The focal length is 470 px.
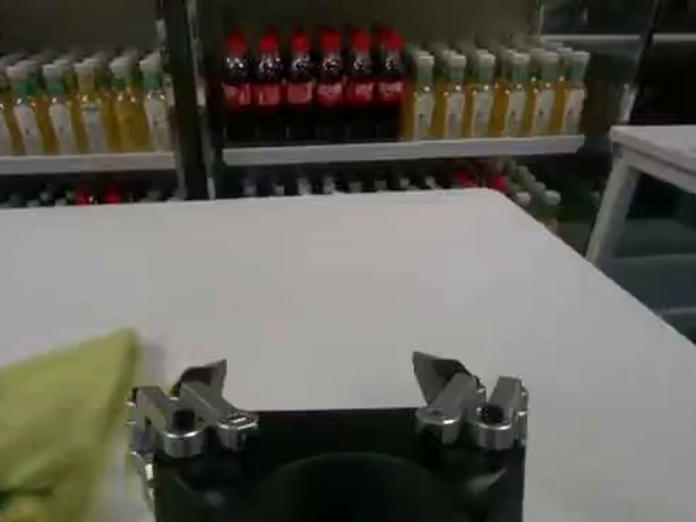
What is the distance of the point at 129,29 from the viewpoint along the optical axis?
1223 mm

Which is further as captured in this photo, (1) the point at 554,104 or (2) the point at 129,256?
(1) the point at 554,104

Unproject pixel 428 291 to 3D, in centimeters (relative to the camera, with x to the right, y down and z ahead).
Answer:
(7.6, 2.9, 45.7)

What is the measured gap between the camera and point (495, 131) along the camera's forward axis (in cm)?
117.8

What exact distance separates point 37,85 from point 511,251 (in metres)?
1.085

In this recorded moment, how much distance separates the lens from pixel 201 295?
435mm

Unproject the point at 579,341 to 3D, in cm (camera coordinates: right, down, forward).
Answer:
(18.7, 6.5, 39.4)

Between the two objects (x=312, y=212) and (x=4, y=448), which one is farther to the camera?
(x=312, y=212)

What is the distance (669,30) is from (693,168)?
3.989 ft

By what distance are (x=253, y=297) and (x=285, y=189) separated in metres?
0.889

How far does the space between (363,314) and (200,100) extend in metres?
0.733

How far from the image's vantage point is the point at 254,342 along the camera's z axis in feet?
1.240

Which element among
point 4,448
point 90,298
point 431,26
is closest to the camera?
point 4,448

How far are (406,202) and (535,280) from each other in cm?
22.8

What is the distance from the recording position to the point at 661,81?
70.55 inches

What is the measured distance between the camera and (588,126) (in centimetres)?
118.6

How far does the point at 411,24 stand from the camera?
4.398 ft

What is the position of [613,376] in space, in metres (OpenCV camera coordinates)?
(0.195, 0.085, 0.359)

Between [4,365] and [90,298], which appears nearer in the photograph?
[4,365]

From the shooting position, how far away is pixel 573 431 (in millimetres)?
309

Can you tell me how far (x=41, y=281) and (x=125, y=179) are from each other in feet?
2.878

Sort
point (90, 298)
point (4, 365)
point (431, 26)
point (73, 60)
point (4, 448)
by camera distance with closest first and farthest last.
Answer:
point (4, 448)
point (4, 365)
point (90, 298)
point (73, 60)
point (431, 26)

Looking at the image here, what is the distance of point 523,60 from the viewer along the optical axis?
1.109 m
